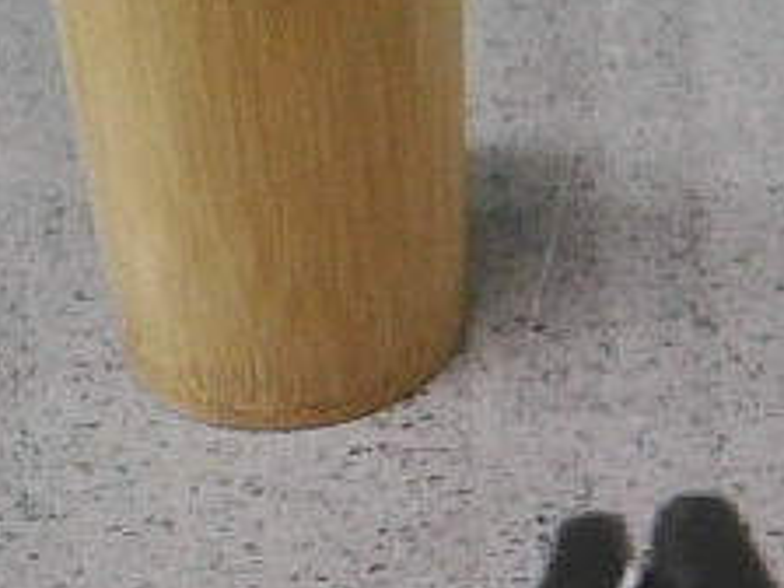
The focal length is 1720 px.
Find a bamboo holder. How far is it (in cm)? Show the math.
Location: (260, 127)
Edge pixels: (70, 89), (462, 74)
Size in the image = √((462 − 70)² + (89 − 74)²) = 392 px
Real size ≈ 7.7 cm
Distance from the camera = focal length × real size / size in the image = 1720 × 7.7 / 392 = 33.8 cm
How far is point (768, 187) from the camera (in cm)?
46.1
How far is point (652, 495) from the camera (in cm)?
36.2
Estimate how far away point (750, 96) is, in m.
0.501
